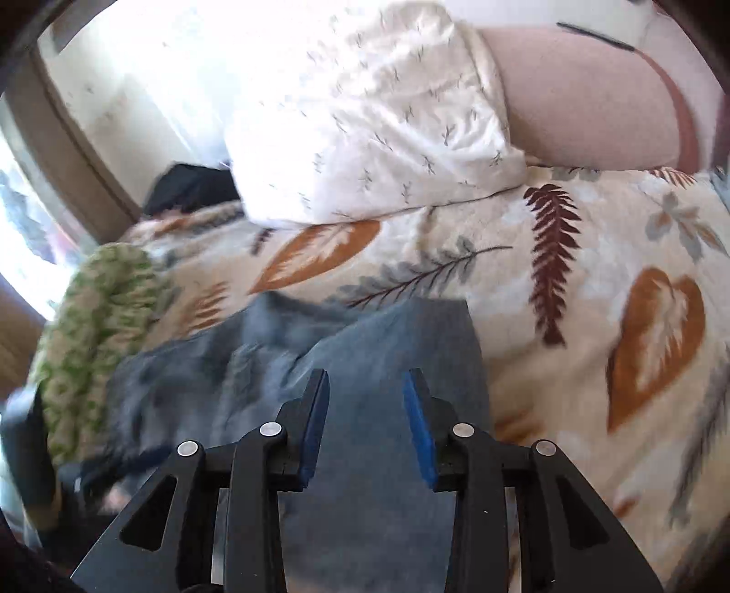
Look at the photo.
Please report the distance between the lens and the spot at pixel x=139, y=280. 0.357 meters or so.
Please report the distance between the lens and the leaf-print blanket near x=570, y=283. 0.187 meters or so.
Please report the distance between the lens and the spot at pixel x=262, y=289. 0.316 meters or so.
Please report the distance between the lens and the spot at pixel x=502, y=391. 0.166 meters or so.
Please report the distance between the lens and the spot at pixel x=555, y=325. 0.174 meters or so.
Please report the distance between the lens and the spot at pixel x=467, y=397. 0.133 meters or so.
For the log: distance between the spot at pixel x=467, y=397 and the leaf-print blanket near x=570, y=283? Straight line: 0.146 meters.
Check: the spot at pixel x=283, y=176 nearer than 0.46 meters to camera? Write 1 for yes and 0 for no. 1
